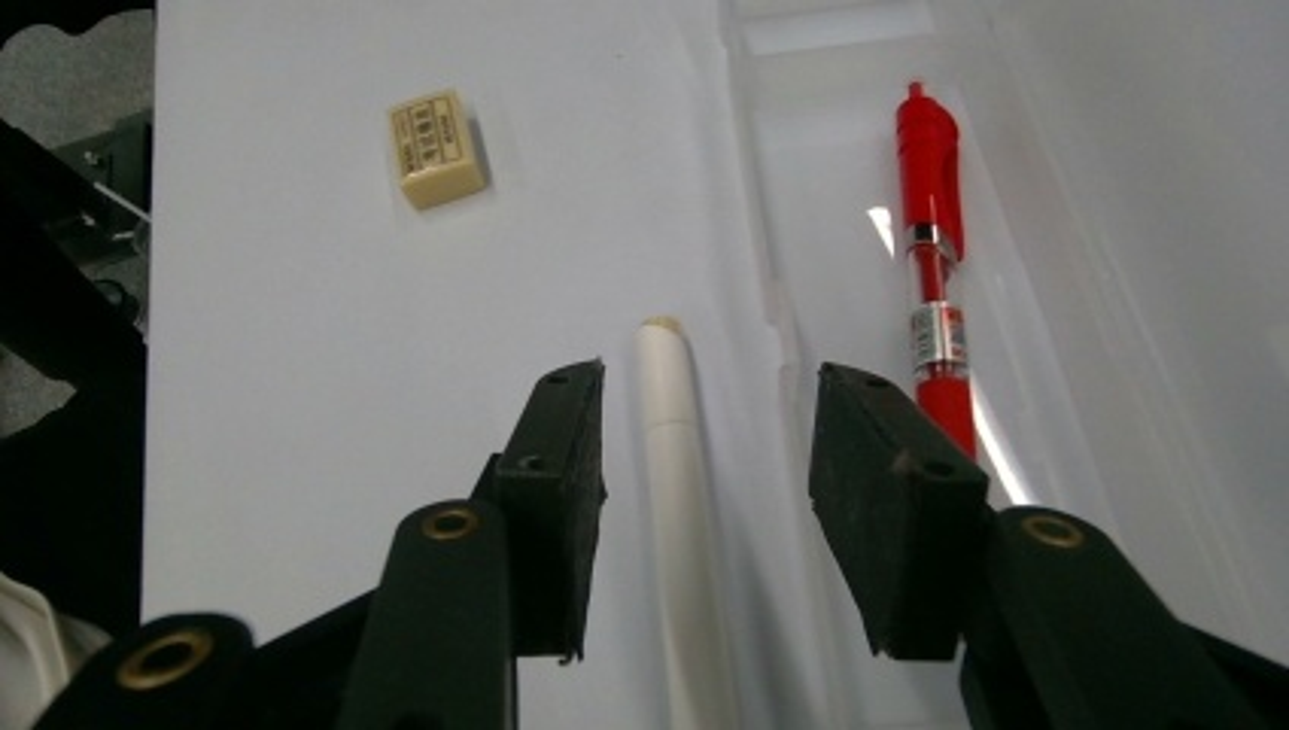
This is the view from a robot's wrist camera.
Given a 0.05 meters finger opening, is the small beige eraser too wide?

No.

For a robot that picked up the white pen at 694,643, which way would it carry it to reach the small beige eraser, left or right in the frame?

Left.

Seen from the wrist camera, is moving the red pen at 925,123 toward the small beige eraser a move to the right or to the left?

Left.

Considering only the image's vertical axis, to reach the white pen at 694,643, which way does the red pen at 925,123 need to move?

Down.

With respect to the picture, does the small beige eraser head down or up to reach the white pen at 694,643?

Down.

